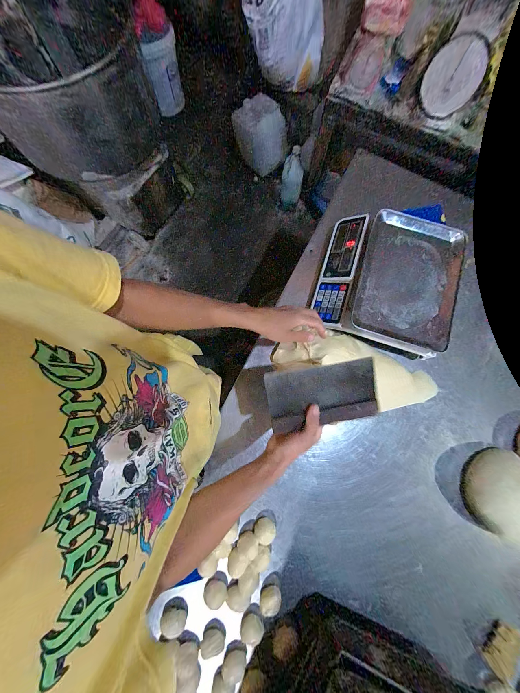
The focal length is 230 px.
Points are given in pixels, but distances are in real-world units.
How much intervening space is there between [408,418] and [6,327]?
0.744 metres

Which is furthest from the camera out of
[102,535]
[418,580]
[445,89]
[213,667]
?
[445,89]

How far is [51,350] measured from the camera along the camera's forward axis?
16.6 centimetres

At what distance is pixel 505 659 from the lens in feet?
1.631

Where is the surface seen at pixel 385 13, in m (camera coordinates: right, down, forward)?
(0.381, -1.011, 0.701)

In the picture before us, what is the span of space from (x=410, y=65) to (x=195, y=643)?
1721mm

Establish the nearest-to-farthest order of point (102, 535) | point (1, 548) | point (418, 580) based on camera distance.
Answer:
1. point (1, 548)
2. point (102, 535)
3. point (418, 580)

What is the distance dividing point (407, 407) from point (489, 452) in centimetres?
21.7

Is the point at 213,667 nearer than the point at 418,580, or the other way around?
the point at 213,667

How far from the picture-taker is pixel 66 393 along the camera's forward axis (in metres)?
0.165

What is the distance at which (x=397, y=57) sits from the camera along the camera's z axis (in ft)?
2.516

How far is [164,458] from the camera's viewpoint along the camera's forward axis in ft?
0.894

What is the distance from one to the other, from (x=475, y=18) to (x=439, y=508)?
4.477 feet

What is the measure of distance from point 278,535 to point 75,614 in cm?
51.9

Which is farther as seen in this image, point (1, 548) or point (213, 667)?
point (213, 667)

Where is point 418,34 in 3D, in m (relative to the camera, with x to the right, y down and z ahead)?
(0.503, -0.987, 0.731)

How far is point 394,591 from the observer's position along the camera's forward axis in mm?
537

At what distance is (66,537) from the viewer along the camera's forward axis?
15.1 centimetres

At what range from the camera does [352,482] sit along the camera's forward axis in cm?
58.1

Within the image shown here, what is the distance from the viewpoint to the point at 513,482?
0.530m

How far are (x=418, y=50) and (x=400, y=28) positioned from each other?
84mm

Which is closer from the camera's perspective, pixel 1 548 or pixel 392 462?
pixel 1 548

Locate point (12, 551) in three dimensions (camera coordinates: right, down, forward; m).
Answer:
(-0.134, 0.111, 0.125)
